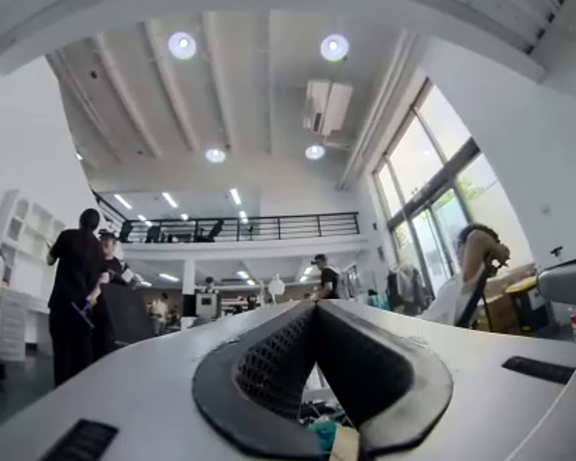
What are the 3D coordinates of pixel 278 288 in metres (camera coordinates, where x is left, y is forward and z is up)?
(0.085, 1.792, -0.486)

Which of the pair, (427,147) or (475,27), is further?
(427,147)

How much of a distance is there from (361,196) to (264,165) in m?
3.149

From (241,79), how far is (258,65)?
55.8 cm

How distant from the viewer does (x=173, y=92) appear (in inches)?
168.52

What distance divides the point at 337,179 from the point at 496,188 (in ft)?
15.484

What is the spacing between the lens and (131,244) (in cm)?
556.4

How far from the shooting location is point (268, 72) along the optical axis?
13.079 ft

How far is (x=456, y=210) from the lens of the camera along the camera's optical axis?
2.970 metres

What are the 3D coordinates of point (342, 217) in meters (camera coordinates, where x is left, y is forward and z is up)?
(-1.643, 6.235, 0.360)

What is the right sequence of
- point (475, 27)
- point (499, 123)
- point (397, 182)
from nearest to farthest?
point (475, 27) < point (499, 123) < point (397, 182)

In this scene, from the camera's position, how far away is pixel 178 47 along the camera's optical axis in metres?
2.693

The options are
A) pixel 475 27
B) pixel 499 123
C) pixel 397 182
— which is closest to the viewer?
pixel 475 27

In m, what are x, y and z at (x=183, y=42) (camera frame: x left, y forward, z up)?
(1.899, 2.643, 3.115)

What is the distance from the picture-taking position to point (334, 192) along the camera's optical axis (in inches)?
251.71

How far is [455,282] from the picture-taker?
936mm

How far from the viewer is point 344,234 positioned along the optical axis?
6.020 m

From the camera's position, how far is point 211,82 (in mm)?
4308

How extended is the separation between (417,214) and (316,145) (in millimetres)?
3072

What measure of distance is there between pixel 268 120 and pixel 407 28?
5.048m

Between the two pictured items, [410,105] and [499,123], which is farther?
[410,105]

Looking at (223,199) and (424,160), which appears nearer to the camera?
(424,160)

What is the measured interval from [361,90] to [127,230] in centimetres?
789.9
